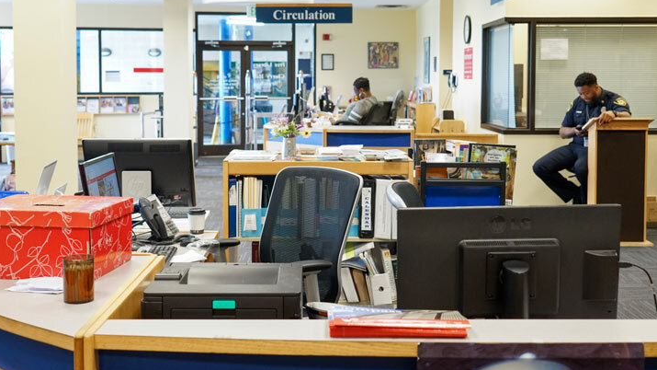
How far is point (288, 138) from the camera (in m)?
4.516
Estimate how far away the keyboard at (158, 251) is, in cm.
299.2
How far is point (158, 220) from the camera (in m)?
3.182
